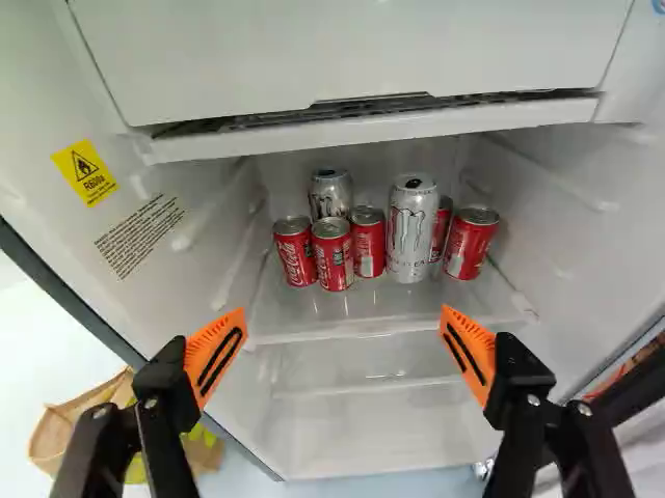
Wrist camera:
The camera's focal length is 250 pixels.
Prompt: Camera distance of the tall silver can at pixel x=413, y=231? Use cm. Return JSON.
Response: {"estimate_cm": 31.9}

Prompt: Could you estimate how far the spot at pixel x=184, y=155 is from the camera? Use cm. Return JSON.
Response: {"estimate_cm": 18.7}

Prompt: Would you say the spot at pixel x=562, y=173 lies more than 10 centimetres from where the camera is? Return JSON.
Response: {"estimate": true}

